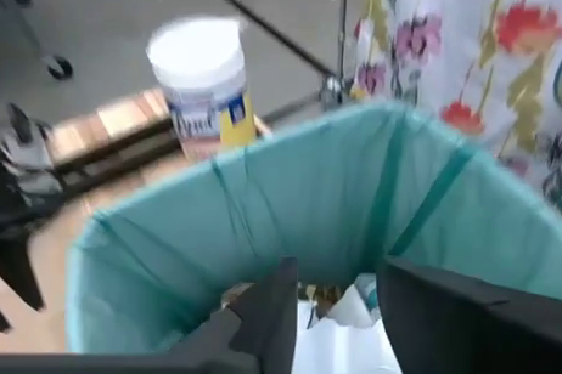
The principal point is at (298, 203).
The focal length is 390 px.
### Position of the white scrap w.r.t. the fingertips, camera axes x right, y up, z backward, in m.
[0.011, -0.079, -0.134]

